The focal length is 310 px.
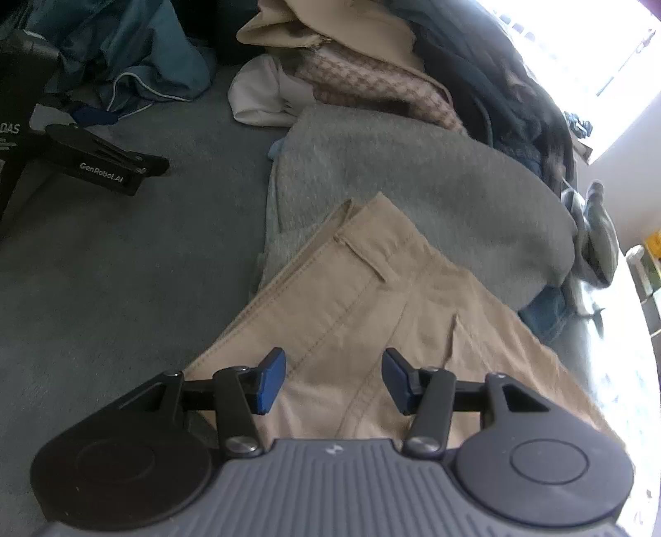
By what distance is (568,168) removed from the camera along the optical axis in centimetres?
32.3

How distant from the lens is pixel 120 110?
0.226 meters

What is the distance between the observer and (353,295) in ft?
0.619

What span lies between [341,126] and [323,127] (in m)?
0.017

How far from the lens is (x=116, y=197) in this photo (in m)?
0.185

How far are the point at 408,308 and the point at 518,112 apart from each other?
279 millimetres

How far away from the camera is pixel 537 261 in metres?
0.313

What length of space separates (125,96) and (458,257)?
387mm

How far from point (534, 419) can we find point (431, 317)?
0.509 ft

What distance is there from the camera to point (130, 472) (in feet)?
0.147

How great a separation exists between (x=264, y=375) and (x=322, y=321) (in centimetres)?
7.6

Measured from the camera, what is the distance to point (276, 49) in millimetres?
274

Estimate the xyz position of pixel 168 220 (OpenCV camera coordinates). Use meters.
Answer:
(-0.119, -0.045, 0.197)

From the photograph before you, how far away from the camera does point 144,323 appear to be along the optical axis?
0.511ft

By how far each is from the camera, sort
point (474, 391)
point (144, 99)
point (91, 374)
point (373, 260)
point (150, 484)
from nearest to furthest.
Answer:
1. point (150, 484)
2. point (474, 391)
3. point (91, 374)
4. point (373, 260)
5. point (144, 99)

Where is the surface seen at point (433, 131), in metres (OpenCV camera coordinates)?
(0.095, -0.145, 0.256)

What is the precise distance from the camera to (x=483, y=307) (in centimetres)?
25.1

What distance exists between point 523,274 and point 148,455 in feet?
1.237

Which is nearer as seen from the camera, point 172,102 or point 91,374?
point 91,374

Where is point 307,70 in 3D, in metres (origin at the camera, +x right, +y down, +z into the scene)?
(-0.027, -0.223, 0.265)

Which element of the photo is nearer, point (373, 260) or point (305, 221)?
point (373, 260)

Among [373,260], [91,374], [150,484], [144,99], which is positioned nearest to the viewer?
[150,484]

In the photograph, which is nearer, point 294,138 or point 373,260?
point 373,260
